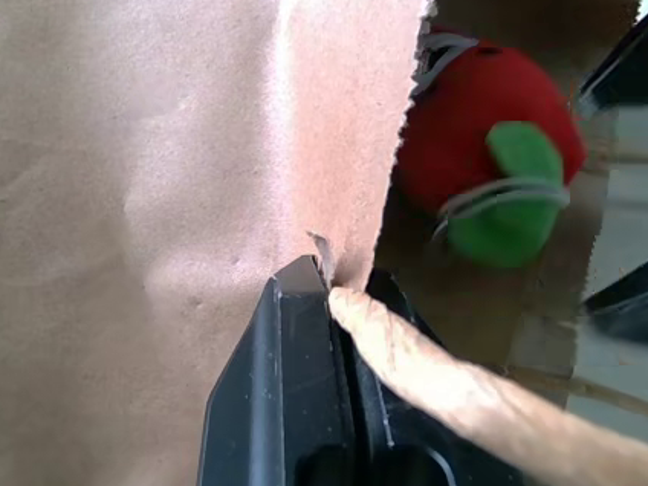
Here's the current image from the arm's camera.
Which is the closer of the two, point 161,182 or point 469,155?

Point 161,182.

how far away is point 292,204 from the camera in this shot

Approx. 11.4 centimetres.

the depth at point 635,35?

Approx. 15.3 centimetres.

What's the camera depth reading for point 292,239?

Approx. 11.2 centimetres.

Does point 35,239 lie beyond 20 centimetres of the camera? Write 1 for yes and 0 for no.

0

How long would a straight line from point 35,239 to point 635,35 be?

Approx. 14.6 centimetres.

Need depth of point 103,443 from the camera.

Approx. 10.3 centimetres.

